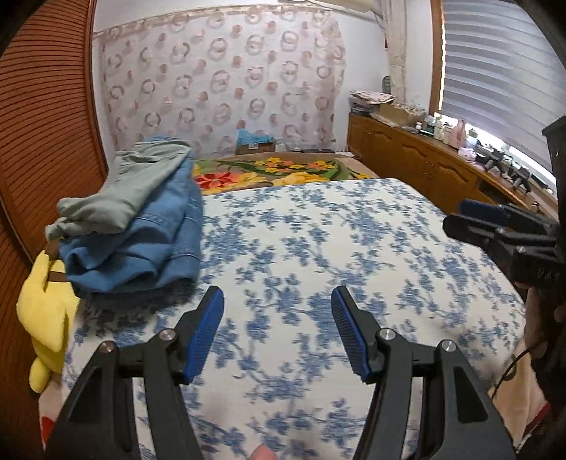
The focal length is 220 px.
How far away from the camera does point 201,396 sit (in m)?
0.143

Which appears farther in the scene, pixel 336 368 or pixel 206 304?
pixel 336 368

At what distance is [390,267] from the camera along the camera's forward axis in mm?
277

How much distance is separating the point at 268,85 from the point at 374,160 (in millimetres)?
1203

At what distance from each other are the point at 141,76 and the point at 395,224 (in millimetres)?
2168

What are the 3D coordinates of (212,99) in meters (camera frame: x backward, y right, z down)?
(-1.656, -0.622, -1.166)

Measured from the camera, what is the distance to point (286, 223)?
0.349m

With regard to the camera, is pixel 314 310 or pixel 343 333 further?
pixel 314 310

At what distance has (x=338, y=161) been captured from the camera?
1.394 metres

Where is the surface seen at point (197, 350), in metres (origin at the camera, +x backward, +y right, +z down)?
(-0.072, -0.033, 0.047)

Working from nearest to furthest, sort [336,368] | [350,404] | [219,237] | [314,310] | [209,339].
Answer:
[209,339] < [350,404] < [336,368] < [314,310] < [219,237]

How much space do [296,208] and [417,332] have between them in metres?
0.275

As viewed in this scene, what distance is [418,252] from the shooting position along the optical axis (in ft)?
0.982

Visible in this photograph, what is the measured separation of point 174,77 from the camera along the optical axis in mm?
1414

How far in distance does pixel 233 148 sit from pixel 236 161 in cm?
76.1

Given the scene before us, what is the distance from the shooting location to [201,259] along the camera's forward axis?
0.917 ft

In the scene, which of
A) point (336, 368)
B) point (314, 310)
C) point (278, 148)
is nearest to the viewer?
point (336, 368)

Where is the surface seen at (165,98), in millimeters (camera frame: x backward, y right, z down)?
(-1498, -1032, -1173)

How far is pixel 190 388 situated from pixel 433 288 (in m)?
0.310

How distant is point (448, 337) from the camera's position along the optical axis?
18.2 cm

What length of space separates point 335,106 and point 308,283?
223.8 cm

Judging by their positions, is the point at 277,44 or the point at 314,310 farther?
the point at 277,44

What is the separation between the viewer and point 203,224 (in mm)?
340
